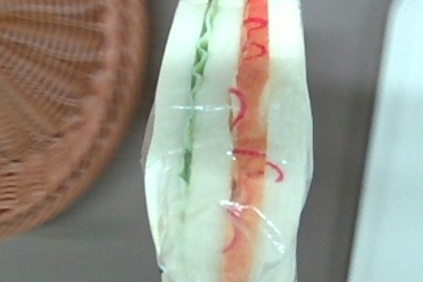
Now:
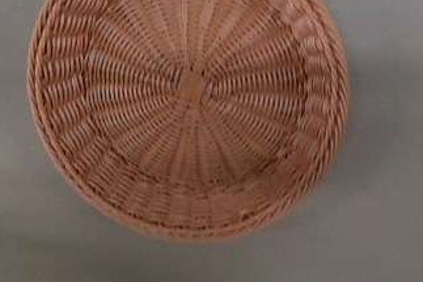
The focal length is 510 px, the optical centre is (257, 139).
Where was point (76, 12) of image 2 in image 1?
out of view
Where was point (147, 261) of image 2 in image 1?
out of view
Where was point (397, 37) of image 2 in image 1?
out of view
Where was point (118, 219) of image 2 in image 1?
out of view
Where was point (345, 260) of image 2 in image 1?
out of view
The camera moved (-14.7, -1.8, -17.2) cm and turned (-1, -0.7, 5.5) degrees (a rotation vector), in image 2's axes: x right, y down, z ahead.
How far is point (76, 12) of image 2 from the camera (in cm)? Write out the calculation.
Match in image 1: out of view, so can't triangulate
Estimated depth ≈ 45.7 cm
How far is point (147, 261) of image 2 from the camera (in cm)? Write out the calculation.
Match in image 1: out of view, so can't triangulate
Estimated depth ≈ 57.7 cm
